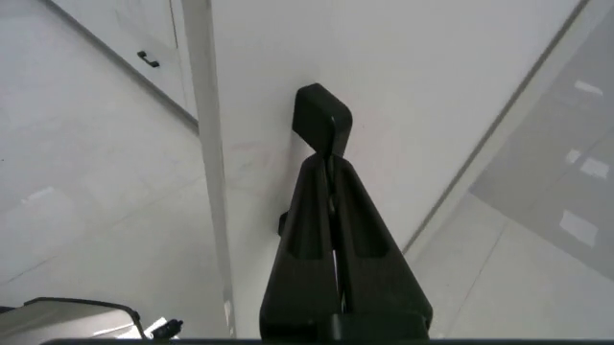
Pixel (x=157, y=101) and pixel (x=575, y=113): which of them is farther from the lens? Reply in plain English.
Pixel (x=157, y=101) is deeper.
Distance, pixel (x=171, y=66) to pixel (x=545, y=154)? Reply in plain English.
Around 1.177 meters.
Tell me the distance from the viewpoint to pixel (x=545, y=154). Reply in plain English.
Pixel (x=545, y=154) sits about 0.869 meters away.
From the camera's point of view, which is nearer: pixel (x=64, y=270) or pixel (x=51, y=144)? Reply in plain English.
Pixel (x=64, y=270) is closer to the camera.
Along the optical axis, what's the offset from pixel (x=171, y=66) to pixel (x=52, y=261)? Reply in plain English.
Something like -0.298 meters.
